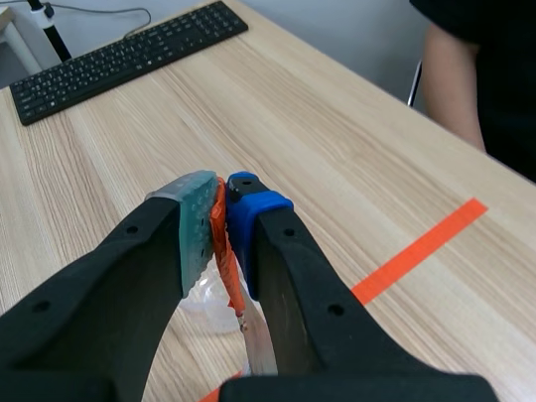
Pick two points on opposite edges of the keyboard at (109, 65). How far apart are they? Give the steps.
Real size ≈ 41.7 cm
Edge pixels: (16, 106), (233, 12)
Size in pixels = √((233 - 16)² + (106 - 12)²) = 236 px
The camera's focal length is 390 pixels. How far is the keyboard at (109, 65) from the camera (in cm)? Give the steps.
Distance from the camera = focal length · real size / size in pixels = 390 · 41.7 / 236 = 68.9 cm
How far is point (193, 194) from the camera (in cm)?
10.9
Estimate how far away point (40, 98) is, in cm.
64.2
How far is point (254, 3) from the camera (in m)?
0.829
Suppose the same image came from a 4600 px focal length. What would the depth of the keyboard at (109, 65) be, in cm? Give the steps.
Distance from the camera = focal length · real size / size in pixels = 4600 · 41.7 / 236 = 812.8 cm
